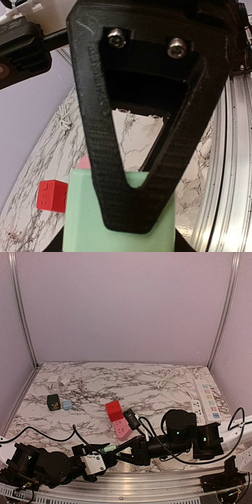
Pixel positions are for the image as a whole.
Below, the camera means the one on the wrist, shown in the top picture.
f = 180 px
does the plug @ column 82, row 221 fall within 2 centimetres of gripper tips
no
